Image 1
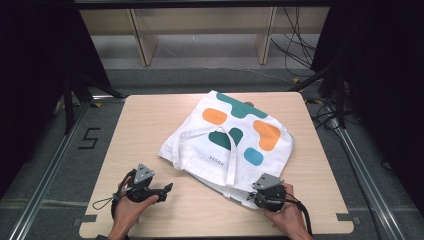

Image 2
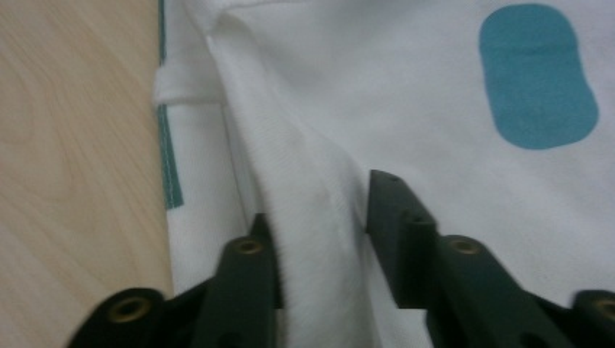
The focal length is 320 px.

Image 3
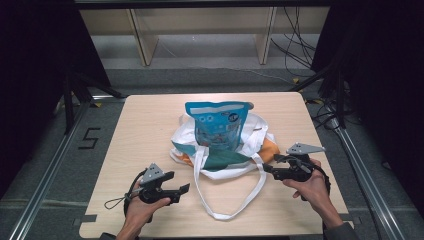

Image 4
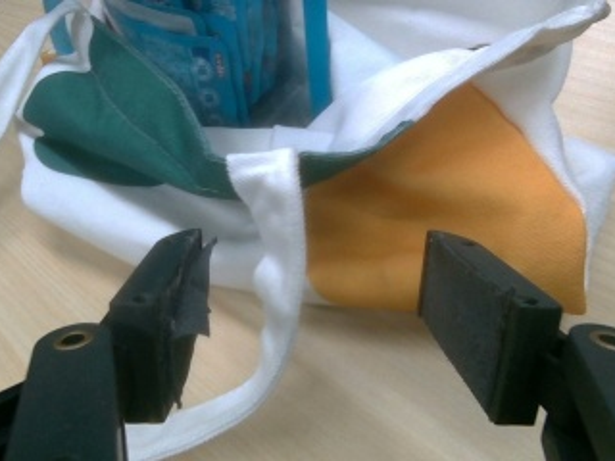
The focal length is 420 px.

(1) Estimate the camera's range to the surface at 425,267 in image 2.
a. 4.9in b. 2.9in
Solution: b
